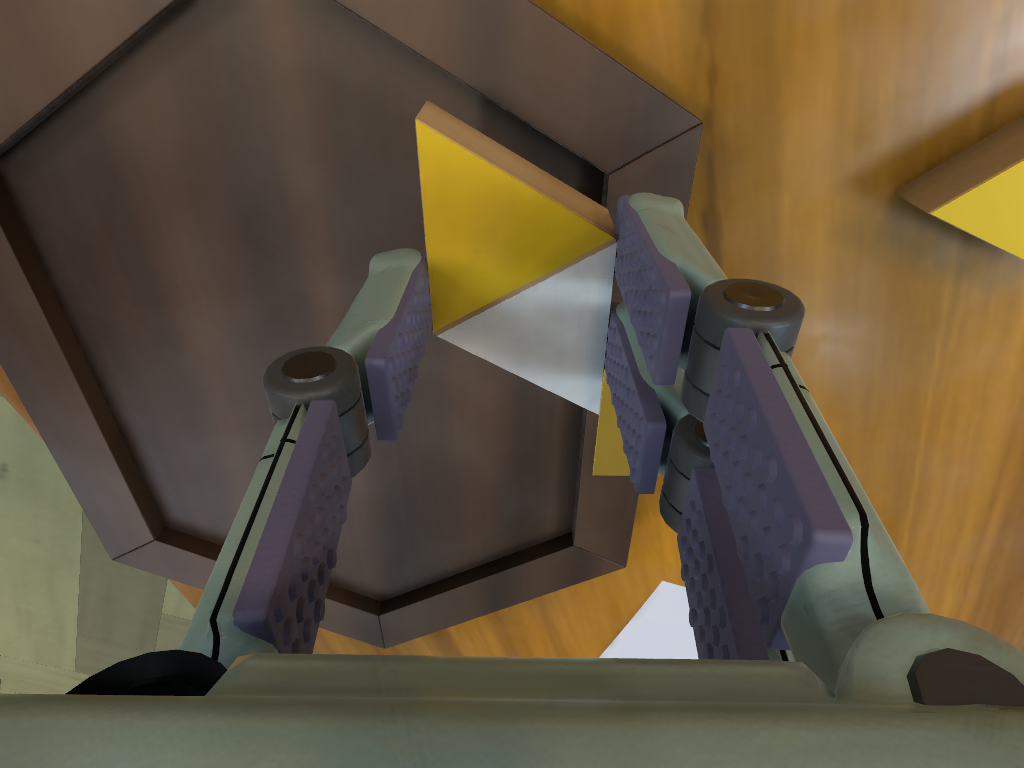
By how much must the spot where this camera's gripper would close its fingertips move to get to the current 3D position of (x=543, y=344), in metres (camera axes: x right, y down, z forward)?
(0.006, 0.004, 0.017)

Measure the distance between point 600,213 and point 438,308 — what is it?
0.144ft

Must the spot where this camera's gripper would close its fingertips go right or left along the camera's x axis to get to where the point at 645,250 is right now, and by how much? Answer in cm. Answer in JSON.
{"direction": "right", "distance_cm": 2.2}

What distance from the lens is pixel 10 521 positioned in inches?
54.09

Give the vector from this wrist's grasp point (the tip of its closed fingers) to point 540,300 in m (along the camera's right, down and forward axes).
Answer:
(0.005, -0.006, 0.010)

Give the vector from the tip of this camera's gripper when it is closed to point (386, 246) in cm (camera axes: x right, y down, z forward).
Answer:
(-4.0, -2.9, 5.5)

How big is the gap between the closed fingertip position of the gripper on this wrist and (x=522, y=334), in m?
0.016

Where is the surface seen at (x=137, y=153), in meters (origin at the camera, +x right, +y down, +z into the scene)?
(-0.106, -0.065, 0.170)

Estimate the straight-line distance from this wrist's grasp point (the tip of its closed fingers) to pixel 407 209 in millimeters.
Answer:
70

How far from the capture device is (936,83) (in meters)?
0.168

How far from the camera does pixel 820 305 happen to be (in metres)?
0.207

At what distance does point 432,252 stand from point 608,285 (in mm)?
41

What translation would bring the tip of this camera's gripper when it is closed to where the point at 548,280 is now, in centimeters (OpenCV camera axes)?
(0.6, -1.0, 0.8)

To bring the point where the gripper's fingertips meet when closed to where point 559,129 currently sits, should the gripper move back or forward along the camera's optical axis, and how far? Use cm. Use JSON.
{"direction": "forward", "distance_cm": 2.8}

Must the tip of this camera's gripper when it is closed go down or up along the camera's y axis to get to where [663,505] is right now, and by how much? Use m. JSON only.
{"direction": "down", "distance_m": 0.036}

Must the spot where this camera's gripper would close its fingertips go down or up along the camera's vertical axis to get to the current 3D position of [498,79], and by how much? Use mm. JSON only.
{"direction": "up", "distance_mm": 63}

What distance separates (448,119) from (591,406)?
0.253 ft

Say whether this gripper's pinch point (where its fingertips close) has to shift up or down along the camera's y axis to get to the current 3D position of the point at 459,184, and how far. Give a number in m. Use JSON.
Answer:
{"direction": "up", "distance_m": 0.028}

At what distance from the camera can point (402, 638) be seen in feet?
0.946

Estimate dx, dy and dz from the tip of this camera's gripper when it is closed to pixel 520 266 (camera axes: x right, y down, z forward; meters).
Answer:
(0.000, -0.013, 0.006)
